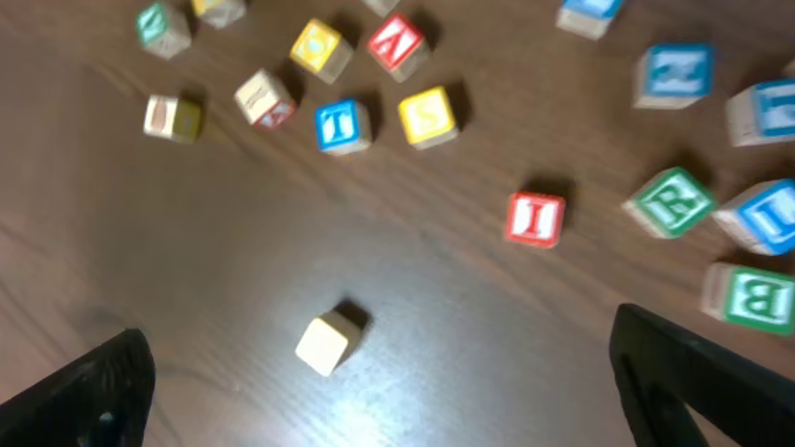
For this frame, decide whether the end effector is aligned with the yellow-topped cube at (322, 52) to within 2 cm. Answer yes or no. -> No.
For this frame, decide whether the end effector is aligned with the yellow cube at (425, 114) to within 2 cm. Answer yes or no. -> No.
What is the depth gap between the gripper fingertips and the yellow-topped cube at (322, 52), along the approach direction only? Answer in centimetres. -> Around 27.2 cm.
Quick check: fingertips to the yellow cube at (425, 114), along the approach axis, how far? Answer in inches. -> Around 8.9 in.
